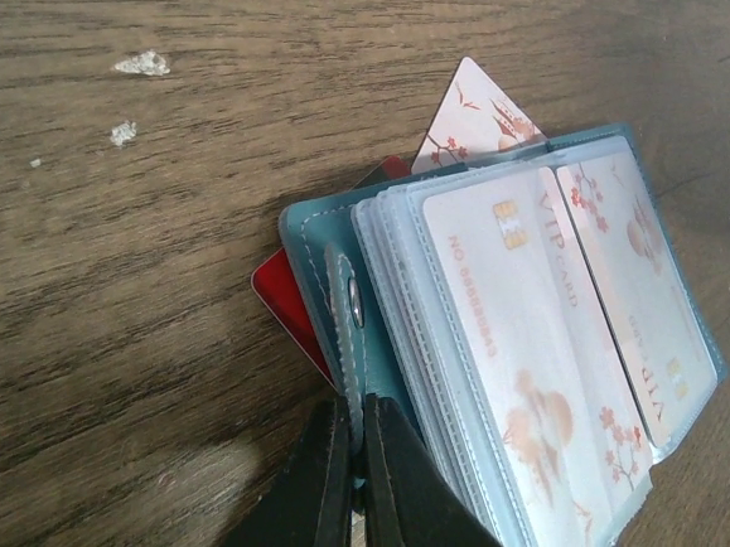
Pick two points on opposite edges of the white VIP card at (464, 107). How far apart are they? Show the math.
True size ≈ 2.7 cm
Opposite edges: (455, 73), (477, 155)
Size in pixels = √((477 - 455)² + (155 - 73)²) = 85 px
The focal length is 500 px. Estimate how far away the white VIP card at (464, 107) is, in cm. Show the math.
Depth = focal length × true size / size in pixels = 500 × 2.7 / 85 = 15.9 cm
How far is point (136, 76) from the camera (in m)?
0.10
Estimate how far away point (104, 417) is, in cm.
7.9
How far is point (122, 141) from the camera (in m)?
0.09
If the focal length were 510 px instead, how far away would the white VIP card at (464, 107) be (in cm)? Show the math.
Depth = focal length × true size / size in pixels = 510 × 2.7 / 85 = 16.2 cm
